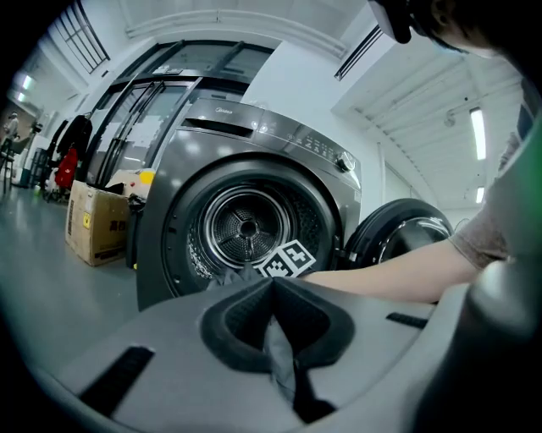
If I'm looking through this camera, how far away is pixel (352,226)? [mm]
About 358 mm.
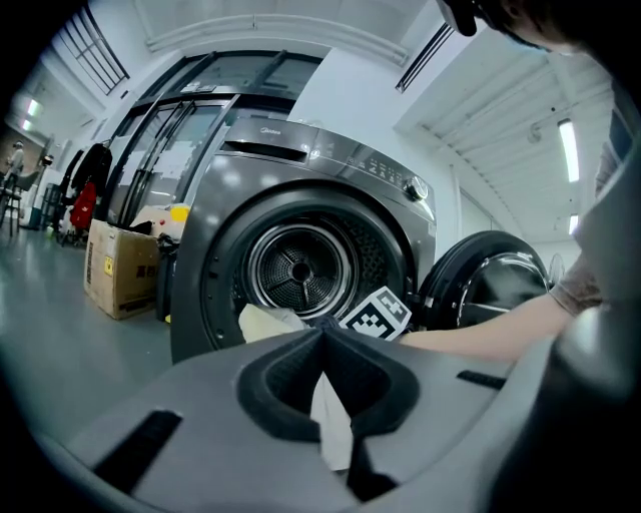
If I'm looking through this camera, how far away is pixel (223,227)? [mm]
About 247 mm.
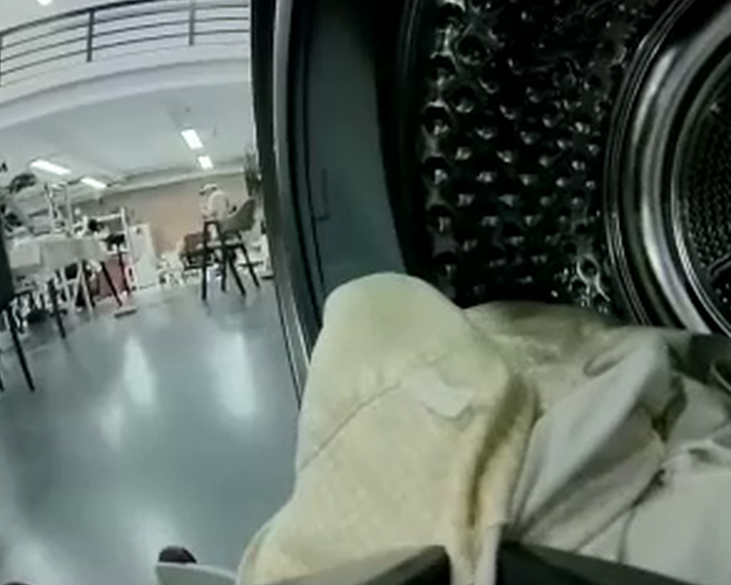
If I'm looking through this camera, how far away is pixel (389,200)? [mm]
About 267 mm.
